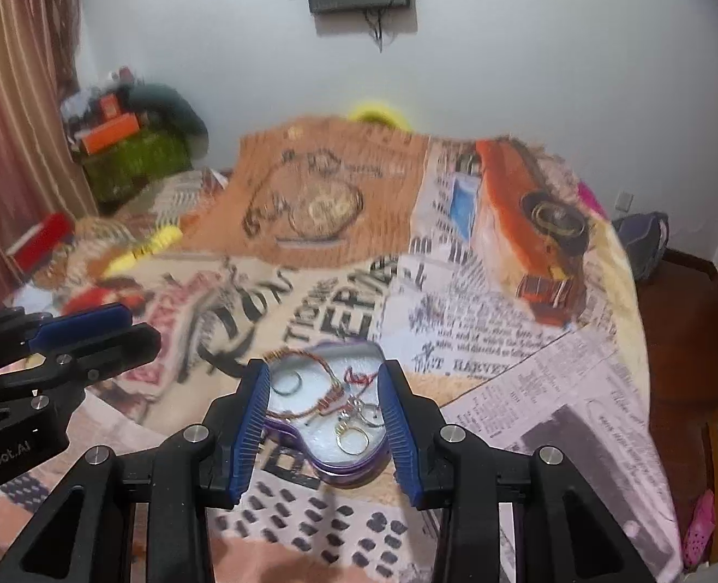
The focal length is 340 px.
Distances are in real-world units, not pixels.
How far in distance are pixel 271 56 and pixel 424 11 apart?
68.1 centimetres

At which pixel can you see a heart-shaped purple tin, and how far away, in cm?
[330,463], 18.2 cm

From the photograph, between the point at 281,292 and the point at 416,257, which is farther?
the point at 416,257

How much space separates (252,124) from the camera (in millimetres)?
1422

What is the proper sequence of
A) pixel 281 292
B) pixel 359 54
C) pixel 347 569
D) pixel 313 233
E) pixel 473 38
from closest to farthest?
pixel 347 569 < pixel 281 292 < pixel 313 233 < pixel 473 38 < pixel 359 54

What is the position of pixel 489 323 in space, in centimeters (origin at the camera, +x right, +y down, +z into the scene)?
(11.8, 2.9, 28.7)

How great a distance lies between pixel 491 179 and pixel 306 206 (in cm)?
37.7

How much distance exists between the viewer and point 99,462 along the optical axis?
5.4 cm

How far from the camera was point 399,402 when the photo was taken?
96mm

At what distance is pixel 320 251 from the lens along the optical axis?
1.680 ft

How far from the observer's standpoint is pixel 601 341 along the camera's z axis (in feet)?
0.888

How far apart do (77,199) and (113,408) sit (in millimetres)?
1772

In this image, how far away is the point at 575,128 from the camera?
1.067m

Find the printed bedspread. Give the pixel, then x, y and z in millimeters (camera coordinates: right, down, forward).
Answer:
(520, 320), at (152, 27, 290)

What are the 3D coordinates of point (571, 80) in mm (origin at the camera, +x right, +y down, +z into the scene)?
(873, -812, 939)

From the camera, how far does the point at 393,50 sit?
107.8 centimetres

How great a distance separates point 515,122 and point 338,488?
1415mm

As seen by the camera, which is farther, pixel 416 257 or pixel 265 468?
pixel 416 257

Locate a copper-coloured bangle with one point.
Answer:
(324, 401)

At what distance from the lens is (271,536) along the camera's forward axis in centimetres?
15.9

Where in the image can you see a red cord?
(360, 376)
